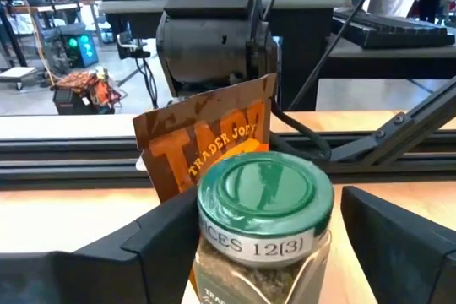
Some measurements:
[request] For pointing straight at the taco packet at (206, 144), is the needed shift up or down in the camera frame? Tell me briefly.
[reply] That's a move up.
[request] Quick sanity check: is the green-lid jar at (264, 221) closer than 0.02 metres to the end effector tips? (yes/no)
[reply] no
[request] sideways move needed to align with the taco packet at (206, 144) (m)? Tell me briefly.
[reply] About 0.028 metres to the left.
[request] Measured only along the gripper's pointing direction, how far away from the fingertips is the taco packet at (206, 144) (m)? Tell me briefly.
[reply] Roughly 0.023 metres.
